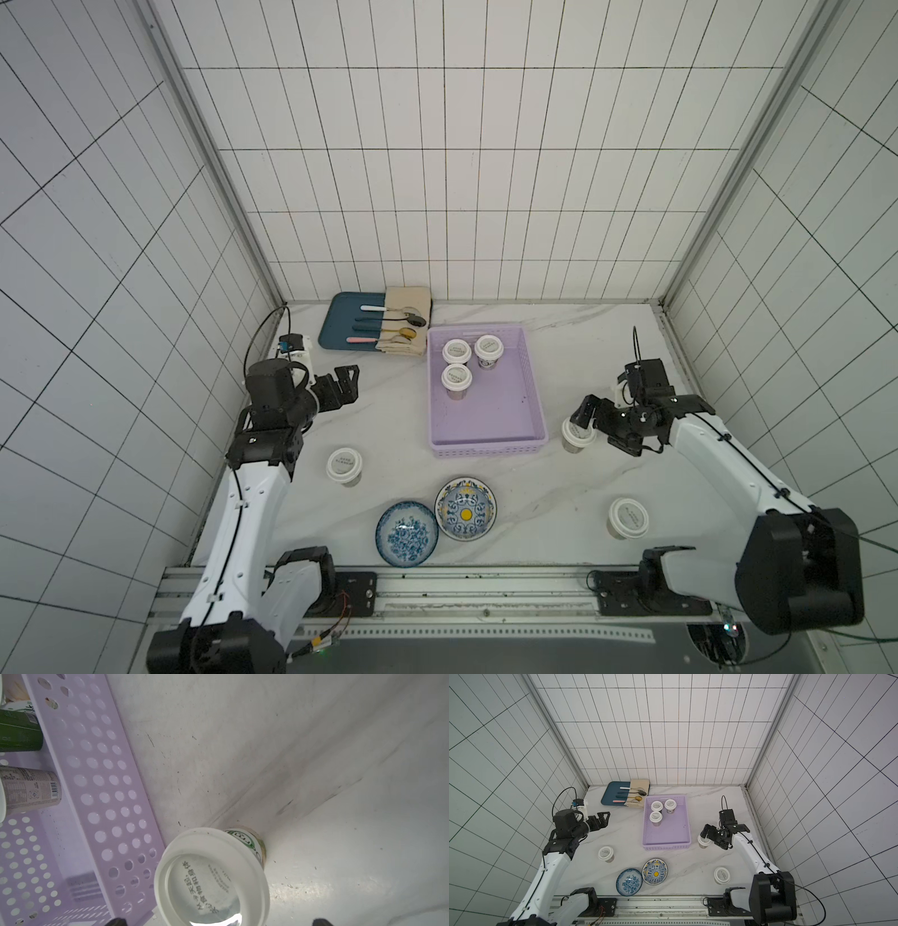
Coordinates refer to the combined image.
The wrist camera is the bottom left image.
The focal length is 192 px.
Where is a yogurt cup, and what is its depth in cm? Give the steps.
Position in the image: (211, 890)
Edges: (156, 896), (268, 886)
Apparent size = √((268 − 156)² + (896 − 886)²) = 112 px
Actual size ≈ 6.9 cm
Distance = focal length × actual size ÷ apparent size = 192 × 6.9 ÷ 112 = 11.8 cm
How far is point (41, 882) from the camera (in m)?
0.297
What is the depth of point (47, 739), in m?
0.137
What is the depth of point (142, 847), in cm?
18.5
